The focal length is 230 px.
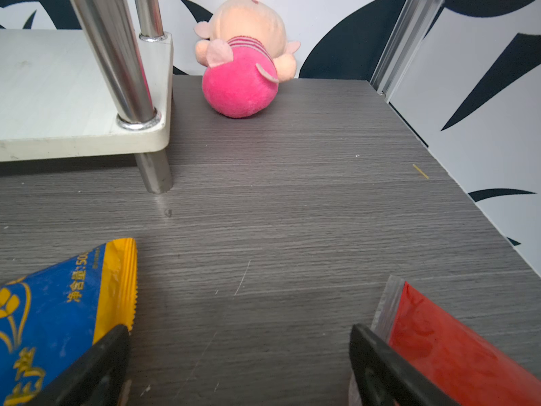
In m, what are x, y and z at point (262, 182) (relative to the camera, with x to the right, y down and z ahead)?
(-0.009, -0.019, 0.230)

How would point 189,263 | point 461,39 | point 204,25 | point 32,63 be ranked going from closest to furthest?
point 189,263
point 32,63
point 204,25
point 461,39

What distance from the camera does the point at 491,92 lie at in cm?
30.9

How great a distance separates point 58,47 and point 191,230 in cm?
23.4

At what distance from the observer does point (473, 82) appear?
328 millimetres

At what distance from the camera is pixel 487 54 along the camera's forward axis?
12.35 inches

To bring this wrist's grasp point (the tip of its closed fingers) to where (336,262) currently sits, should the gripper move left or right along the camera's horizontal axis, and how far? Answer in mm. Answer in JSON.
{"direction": "right", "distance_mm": 64}

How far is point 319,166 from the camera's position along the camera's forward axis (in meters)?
0.259

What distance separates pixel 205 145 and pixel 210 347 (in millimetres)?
188

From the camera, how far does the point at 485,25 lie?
315 millimetres

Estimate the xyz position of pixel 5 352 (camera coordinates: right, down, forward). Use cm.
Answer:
(-10.8, 5.7, 7.9)

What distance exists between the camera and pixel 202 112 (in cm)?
29.1

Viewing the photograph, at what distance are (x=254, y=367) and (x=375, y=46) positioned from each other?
1.604ft

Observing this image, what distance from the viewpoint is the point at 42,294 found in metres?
0.099

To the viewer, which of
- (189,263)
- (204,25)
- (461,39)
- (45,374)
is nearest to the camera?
(45,374)

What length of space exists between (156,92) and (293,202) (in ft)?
0.494

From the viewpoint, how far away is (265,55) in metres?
0.260

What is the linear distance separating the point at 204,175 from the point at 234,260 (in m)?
0.092

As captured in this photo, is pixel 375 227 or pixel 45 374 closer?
pixel 45 374

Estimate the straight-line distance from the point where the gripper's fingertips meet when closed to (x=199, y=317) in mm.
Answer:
64

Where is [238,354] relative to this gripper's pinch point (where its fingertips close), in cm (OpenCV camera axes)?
(-0.6, 3.5, 4.3)

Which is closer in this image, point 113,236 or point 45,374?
point 45,374

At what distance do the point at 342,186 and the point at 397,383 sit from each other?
18.9 centimetres

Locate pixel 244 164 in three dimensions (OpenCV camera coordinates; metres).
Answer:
(-0.029, -0.039, 0.242)

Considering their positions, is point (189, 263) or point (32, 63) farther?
point (32, 63)

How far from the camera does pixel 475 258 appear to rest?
215 mm

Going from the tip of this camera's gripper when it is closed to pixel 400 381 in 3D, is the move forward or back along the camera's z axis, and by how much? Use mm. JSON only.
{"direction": "back", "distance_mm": 23}
